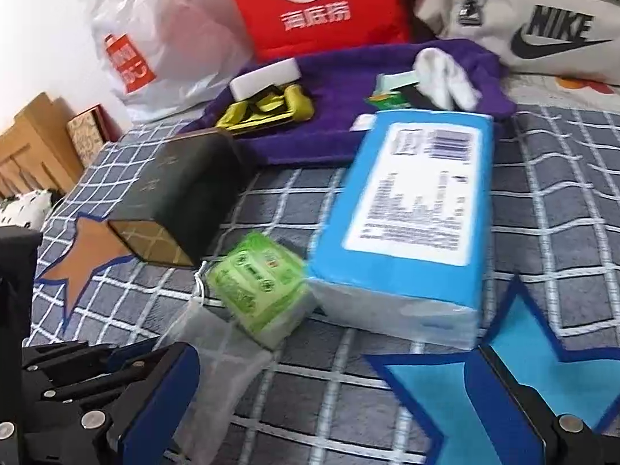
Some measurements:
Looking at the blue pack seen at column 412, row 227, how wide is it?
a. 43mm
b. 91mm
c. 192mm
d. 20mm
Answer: b
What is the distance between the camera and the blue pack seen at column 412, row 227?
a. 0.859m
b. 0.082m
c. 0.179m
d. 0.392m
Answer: c
